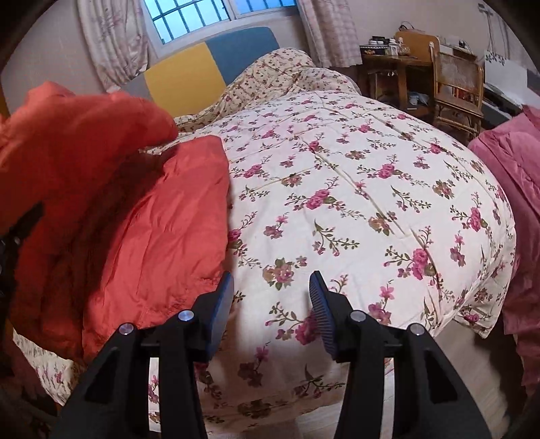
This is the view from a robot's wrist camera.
(1) How far away from the viewer does the spot at 186,321 sit in cm? Roughly is fine. Reply in plain English.
Solution: Depth: 7 centimetres.
(2) The spot at 210,133 to the spot at 245,144, how far in cm? Roughly is fine. Reply in plain English.
Solution: About 16 centimetres, straight-line.
(3) Where along the depth axis is the spot at 373,375, counting from the camera in cm? Roughly is fine. Reply in plain English.
Solution: I'd estimate 5 centimetres.
(4) depth of the spot at 284,83
Answer in cm. Roughly is fine. Reply in plain English.
Solution: 89 centimetres.
